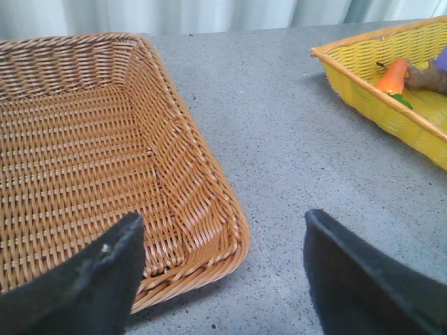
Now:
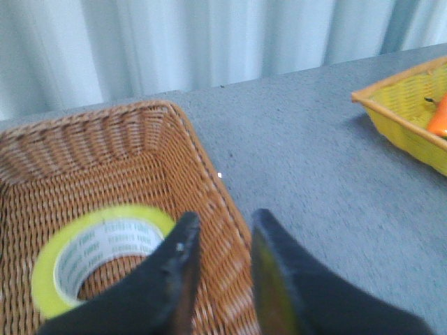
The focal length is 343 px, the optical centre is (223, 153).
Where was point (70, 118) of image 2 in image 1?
[37, 40]
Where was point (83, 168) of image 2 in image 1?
[48, 94]
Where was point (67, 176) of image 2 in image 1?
[31, 100]
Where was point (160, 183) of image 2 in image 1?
[127, 114]
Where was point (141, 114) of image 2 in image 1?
[109, 45]
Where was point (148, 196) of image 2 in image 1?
[114, 125]
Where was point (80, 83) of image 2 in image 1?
[45, 13]
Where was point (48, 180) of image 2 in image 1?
[11, 102]
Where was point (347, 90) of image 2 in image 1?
[309, 51]
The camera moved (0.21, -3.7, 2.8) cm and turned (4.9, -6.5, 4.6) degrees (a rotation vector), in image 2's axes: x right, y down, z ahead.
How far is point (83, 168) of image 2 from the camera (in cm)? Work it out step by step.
Match in image 1: (48, 94)
Lens distortion: small
Without the rotation = (48, 94) rotated by (-4.9, 6.5, -4.6) degrees = (93, 138)
Shift in y = 138 − 168 = -30 px
Pixels from centre = 138 − 153 = -15 px
Depth = (focal length × move down − pixels from centre × move ahead) ÷ shift = (343 × (-3.7) − (-15) × 2.8) ÷ (-30) = (-1269.1 − (-42)) ÷ (-30) = -1227.1 ÷ (-30) = 40.9 cm
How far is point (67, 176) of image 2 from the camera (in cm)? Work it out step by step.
Match in image 1: (31, 100)
Lens distortion: small
Without the rotation = (31, 100) rotated by (-4.9, 6.5, -4.6) degrees = (78, 145)
Shift in y = 145 − 176 = -31 px
Pixels from centre = 145 − 153 = -8 px
Depth = (focal length × move down − pixels from centre × move ahead) ÷ shift = (343 × (-3.7) − (-8) × 2.8) ÷ (-31) = (-1269.1 − (-22.4)) ÷ (-31) = -1246.7 ÷ (-31) = 40.2 cm
